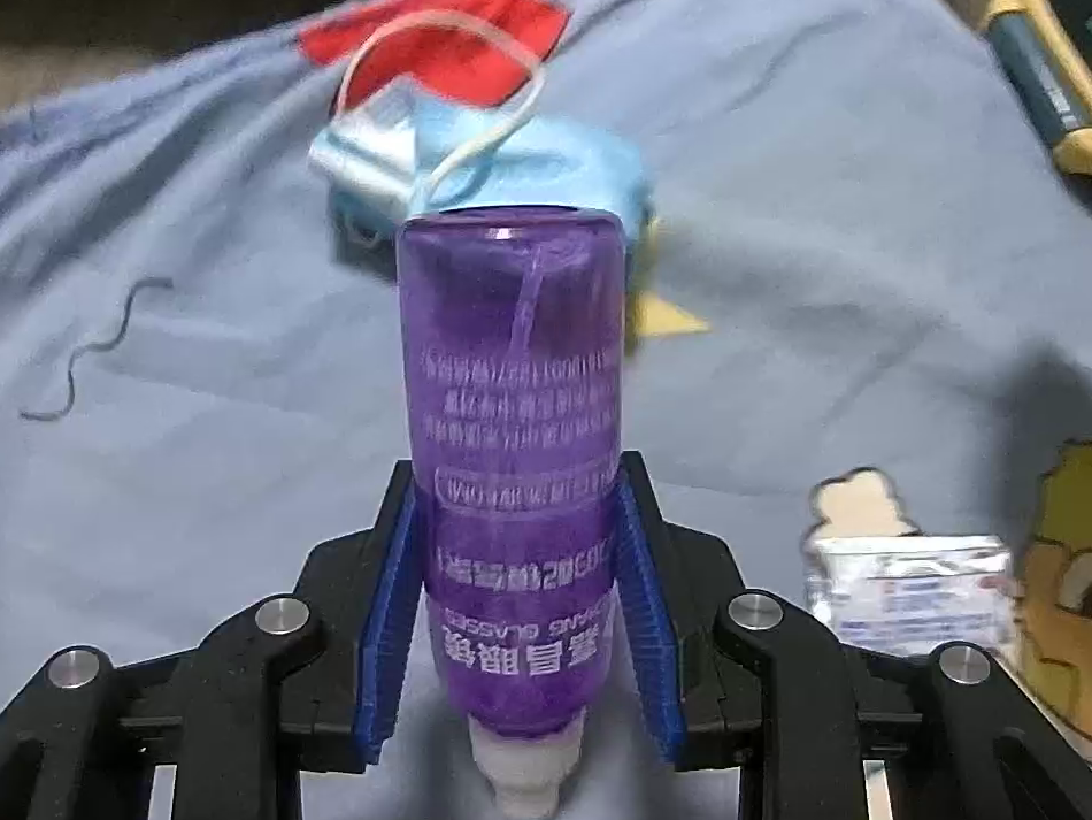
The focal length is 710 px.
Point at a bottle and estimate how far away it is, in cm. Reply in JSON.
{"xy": [512, 297], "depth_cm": 8.9}
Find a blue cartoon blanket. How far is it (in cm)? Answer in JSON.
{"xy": [91, 374], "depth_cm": 17.3}
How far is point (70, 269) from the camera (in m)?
0.18
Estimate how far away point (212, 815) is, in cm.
4.6
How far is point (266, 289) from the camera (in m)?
0.19
